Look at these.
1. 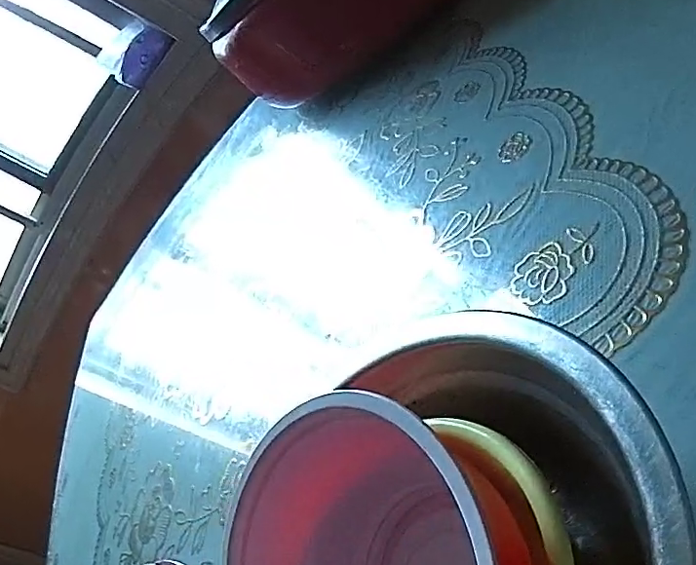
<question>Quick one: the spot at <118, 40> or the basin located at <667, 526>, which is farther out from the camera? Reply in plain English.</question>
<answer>From the camera's viewpoint, the farther of the basin located at <667, 526> and the spot at <118, 40> is the spot at <118, 40>.</answer>
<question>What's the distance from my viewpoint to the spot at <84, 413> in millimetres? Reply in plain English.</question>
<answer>In camera coordinates, the spot at <84, 413> has a depth of 771 mm.</answer>
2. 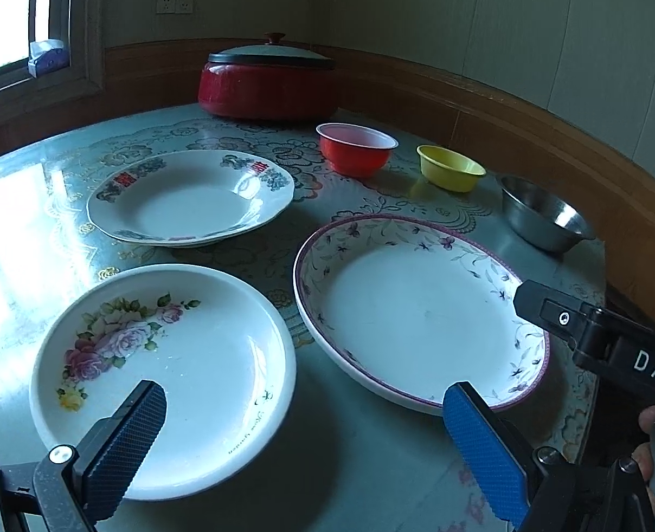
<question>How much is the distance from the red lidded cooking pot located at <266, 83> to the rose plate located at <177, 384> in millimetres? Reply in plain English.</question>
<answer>distance from the red lidded cooking pot located at <266, 83> to the rose plate located at <177, 384> is roughly 594 mm</answer>
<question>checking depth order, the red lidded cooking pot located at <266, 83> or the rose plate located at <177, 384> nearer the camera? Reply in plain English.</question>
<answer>When the red lidded cooking pot located at <266, 83> and the rose plate located at <177, 384> are compared by distance to the camera, the closer is the rose plate.</answer>
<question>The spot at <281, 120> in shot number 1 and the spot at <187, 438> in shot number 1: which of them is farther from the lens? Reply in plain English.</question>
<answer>Between the spot at <281, 120> in shot number 1 and the spot at <187, 438> in shot number 1, the more distant from the lens is the spot at <281, 120> in shot number 1.</answer>
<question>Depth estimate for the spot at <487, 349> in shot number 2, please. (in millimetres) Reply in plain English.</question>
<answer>Along the camera's viewing axis, the spot at <487, 349> in shot number 2 is 223 mm out.</answer>
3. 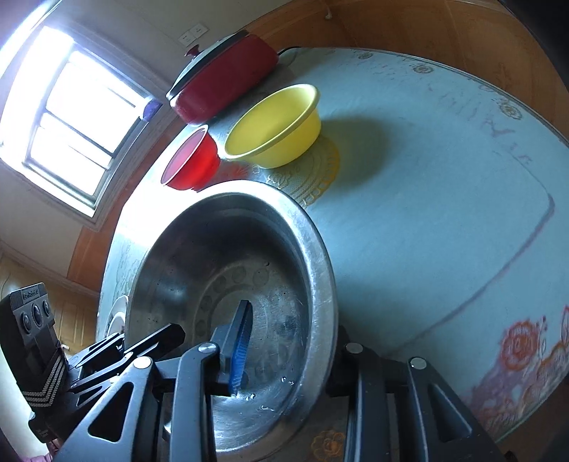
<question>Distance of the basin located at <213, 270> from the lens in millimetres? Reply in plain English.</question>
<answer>From the lens, the basin located at <213, 270> is about 179 mm away.</answer>
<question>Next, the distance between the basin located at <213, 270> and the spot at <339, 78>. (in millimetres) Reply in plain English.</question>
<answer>The Euclidean distance from the basin located at <213, 270> to the spot at <339, 78> measures 311 mm.</answer>
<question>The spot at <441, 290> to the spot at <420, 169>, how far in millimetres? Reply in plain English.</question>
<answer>Going straight from the spot at <441, 290> to the spot at <420, 169> covers 88 mm.</answer>
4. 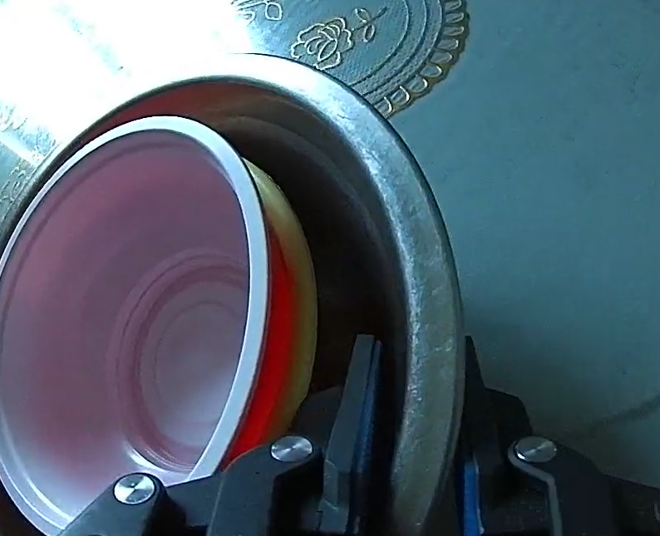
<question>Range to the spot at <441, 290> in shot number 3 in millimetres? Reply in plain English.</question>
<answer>The camera sees the spot at <441, 290> in shot number 3 at a depth of 96 mm.</answer>
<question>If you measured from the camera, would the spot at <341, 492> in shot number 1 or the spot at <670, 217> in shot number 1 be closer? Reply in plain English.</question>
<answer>Looking at the spot at <341, 492> in shot number 1 and the spot at <670, 217> in shot number 1, what sits nearer the lens is the spot at <341, 492> in shot number 1.</answer>
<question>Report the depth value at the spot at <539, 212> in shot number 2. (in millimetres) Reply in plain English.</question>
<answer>From where the picture was taken, the spot at <539, 212> in shot number 2 is about 465 mm away.</answer>
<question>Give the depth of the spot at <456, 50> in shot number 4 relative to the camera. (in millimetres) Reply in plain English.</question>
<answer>The camera depth at the spot at <456, 50> in shot number 4 is 176 mm.</answer>
